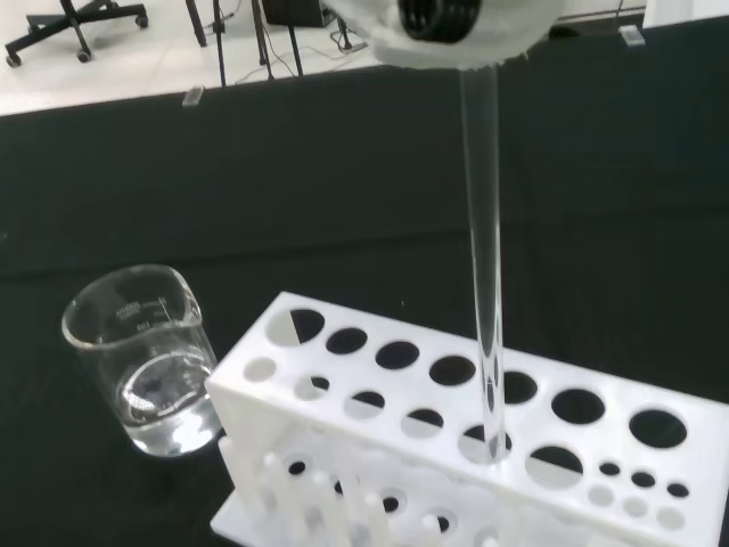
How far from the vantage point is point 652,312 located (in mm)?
456

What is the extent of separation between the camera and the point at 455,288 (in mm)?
501

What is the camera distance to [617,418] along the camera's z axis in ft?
0.942

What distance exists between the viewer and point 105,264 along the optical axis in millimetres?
587

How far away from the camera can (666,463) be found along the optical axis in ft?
0.881

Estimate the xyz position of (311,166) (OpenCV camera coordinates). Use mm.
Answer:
(-54, -103, 663)

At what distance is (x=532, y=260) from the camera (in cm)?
51.4

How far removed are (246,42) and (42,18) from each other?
1138 millimetres

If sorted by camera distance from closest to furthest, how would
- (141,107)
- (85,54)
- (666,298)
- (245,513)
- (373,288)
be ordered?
(245,513), (666,298), (373,288), (141,107), (85,54)

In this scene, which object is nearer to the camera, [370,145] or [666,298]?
[666,298]

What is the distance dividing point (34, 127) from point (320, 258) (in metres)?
0.473

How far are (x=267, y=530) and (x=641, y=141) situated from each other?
0.457 metres

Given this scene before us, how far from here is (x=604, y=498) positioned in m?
0.263

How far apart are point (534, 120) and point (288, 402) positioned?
451mm

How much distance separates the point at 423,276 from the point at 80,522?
0.274 m

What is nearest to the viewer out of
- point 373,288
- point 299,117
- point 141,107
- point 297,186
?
point 373,288

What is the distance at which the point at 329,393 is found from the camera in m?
0.323

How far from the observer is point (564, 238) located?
52.7 centimetres

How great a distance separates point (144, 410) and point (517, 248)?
0.947 ft

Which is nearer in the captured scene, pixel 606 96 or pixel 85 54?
pixel 606 96

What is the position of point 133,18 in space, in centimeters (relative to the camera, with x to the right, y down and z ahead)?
(-115.7, -126.8, 347.4)

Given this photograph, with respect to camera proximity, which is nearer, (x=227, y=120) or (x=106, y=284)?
(x=106, y=284)

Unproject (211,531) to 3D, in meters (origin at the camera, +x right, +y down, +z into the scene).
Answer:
(-0.085, 0.139, 0.379)
